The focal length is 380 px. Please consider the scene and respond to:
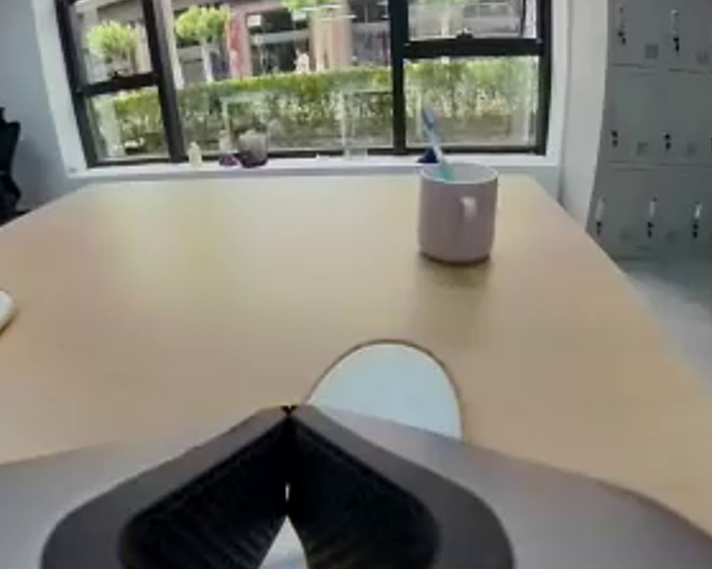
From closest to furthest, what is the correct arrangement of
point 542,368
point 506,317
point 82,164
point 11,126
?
1. point 542,368
2. point 506,317
3. point 11,126
4. point 82,164

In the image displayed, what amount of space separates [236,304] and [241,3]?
2.417 metres

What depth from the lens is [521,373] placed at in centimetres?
26.0

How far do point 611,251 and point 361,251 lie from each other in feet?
5.787

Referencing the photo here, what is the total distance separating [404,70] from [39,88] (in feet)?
8.532

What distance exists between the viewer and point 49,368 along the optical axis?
0.847 feet

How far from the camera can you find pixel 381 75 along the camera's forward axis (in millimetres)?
2080

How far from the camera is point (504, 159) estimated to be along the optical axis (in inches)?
80.61

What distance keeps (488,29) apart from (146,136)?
2436 millimetres

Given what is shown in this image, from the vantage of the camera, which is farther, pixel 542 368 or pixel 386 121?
pixel 386 121

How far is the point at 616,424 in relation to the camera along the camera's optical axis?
21.5cm

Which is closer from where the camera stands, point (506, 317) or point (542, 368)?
point (542, 368)

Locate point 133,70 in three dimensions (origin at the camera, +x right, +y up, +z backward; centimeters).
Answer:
(-154.9, 148.7, -214.8)

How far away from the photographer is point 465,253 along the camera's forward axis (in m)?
0.385

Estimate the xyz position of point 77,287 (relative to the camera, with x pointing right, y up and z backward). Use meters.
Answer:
(-0.310, -0.012, -0.367)

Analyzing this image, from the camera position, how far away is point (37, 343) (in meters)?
0.283

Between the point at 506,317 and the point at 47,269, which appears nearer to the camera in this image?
the point at 506,317

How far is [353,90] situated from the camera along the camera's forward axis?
7.052ft

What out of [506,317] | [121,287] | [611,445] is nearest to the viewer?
[611,445]

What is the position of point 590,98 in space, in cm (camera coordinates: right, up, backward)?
(107.6, 78.4, -148.5)

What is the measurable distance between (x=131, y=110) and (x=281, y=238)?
271.0 cm

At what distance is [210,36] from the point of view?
2039 millimetres

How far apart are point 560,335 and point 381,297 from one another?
15.1 centimetres
